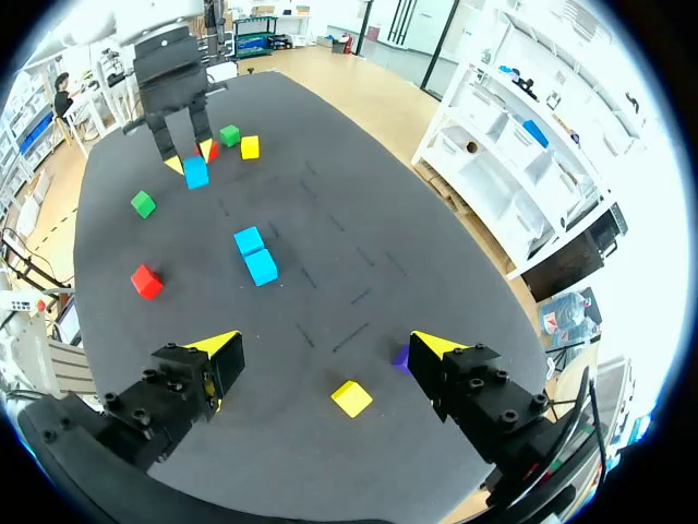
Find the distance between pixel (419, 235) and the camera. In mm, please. 353 mm.
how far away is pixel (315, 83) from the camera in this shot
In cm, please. 204.2 cm.
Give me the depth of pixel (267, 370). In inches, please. 9.1 in.
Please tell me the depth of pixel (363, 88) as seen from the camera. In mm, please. 2142 mm.
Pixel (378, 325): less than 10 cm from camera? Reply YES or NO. NO.
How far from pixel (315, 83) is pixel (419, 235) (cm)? 254.4 cm.
